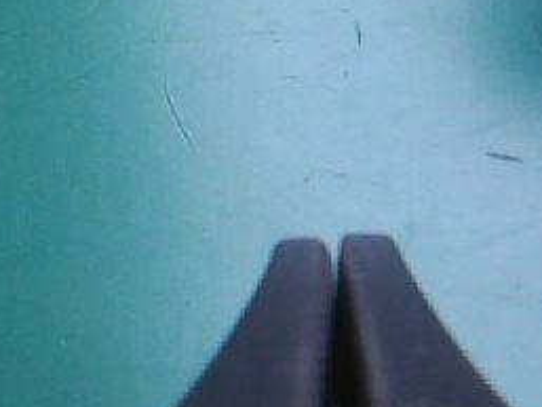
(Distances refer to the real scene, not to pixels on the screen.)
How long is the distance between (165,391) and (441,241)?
7.6cm

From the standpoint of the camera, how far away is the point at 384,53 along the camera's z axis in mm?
286

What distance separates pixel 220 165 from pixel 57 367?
62 mm

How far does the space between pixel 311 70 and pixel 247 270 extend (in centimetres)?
5.8

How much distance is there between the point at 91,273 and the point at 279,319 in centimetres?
17.1

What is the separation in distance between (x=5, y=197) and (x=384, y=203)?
0.10 m

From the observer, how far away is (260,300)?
0.10 metres

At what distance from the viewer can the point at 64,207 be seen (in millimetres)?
268

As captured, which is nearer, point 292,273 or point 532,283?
point 292,273

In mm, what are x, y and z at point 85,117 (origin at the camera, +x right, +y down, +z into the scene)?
(-49, -23, 277)

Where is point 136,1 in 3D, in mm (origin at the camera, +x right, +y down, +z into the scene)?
(-38, -57, 290)

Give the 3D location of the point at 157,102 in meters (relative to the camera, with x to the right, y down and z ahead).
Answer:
(-0.030, -0.027, 0.279)

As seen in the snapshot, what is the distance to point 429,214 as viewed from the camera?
0.887 ft

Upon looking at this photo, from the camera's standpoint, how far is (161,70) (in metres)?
0.28

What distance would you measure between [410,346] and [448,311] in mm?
173

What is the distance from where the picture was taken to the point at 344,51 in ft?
0.94

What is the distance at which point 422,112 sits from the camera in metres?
0.28

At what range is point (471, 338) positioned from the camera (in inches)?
10.23

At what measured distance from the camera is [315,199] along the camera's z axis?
271mm

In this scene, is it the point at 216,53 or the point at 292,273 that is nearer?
the point at 292,273
